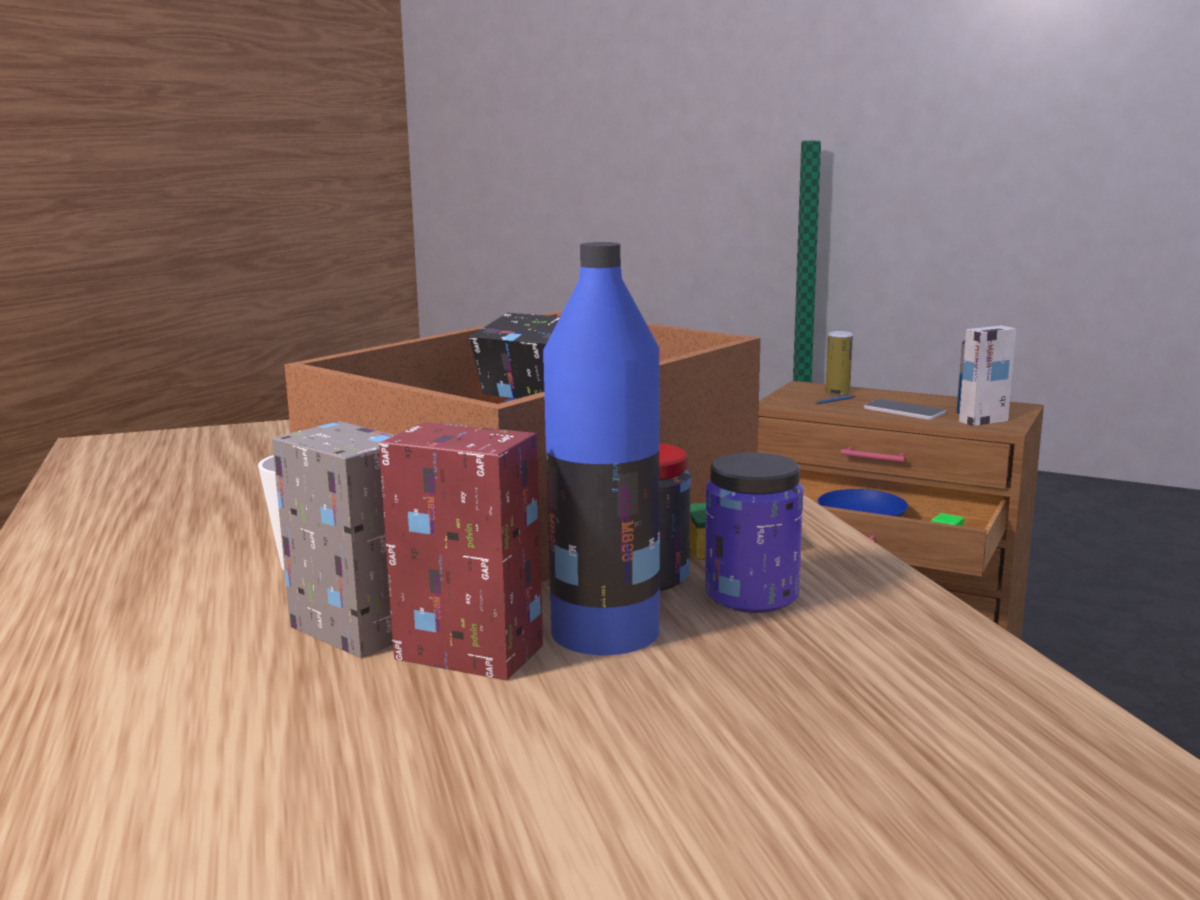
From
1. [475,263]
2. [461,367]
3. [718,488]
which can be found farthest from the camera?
[475,263]

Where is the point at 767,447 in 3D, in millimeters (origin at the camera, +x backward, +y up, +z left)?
(-2380, 5, -350)

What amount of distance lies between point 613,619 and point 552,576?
60 millimetres

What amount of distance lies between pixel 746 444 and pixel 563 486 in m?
0.437

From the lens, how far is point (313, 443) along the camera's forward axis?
34.56 inches

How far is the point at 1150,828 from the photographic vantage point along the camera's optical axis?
0.661 meters

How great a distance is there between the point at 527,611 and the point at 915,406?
1.647 m

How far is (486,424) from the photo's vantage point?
95.8cm

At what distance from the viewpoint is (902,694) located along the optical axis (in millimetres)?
818

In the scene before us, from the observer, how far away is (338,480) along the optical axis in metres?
0.850

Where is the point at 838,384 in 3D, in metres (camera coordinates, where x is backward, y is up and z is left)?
(-2.464, 0.142, -0.516)

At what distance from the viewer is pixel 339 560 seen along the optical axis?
2.861ft

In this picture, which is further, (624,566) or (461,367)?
(461,367)

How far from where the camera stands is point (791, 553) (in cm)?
94.6

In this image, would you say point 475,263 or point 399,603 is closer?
point 399,603

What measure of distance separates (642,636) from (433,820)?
0.860 feet

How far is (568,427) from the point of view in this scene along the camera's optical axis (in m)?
0.841
